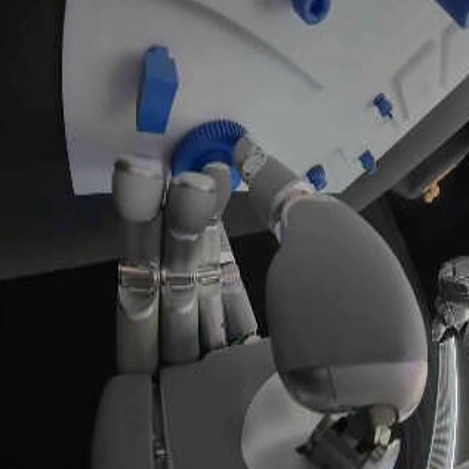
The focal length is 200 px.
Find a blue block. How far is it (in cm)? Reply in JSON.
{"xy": [156, 89], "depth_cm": 5.8}
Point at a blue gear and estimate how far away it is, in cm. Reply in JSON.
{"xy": [207, 144], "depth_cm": 11.3}
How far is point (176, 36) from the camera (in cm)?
6.6
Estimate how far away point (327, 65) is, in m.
0.099
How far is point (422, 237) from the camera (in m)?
1.931
